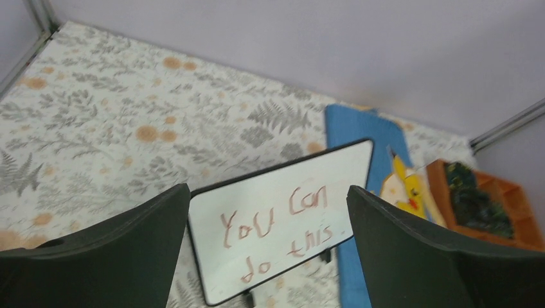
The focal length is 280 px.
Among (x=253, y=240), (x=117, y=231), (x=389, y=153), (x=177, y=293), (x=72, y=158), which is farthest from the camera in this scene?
(x=389, y=153)

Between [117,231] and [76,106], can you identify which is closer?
[117,231]

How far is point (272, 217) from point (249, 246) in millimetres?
52

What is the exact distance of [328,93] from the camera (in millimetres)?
735

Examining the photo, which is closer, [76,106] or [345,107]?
[76,106]

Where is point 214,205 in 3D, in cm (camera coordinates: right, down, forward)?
(-6.9, 5.6, 32.4)

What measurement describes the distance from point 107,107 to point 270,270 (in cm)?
43.3

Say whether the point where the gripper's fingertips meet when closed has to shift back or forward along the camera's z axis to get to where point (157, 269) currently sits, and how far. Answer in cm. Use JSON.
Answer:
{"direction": "back", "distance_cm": 4.3}

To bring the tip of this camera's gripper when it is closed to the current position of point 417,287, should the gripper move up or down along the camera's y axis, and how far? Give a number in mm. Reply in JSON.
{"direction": "down", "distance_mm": 19}

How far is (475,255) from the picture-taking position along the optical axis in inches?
2.29

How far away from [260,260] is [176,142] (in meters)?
0.281

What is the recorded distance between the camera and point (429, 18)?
0.542 meters

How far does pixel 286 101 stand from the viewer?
683mm

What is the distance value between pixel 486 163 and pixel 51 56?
1.149m

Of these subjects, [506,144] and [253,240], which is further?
[506,144]

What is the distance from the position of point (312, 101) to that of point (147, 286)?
655mm

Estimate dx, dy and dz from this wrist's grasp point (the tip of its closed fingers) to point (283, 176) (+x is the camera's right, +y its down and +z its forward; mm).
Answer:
(15, 6, 211)

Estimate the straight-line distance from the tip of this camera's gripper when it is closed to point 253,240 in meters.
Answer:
0.256

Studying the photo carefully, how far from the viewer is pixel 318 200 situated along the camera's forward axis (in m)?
0.418

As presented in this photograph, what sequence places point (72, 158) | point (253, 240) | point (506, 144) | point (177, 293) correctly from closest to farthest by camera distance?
point (253, 240) → point (177, 293) → point (72, 158) → point (506, 144)

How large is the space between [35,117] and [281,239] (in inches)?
18.89

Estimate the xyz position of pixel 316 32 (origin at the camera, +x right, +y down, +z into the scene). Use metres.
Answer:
(0.091, -0.267, 0.588)

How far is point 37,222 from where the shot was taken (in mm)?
408

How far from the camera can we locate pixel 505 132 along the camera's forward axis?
2.549 ft

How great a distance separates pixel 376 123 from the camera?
706 millimetres

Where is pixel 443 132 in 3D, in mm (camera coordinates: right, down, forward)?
(501, -72, 811)

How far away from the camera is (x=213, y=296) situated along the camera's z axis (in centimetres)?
39.3
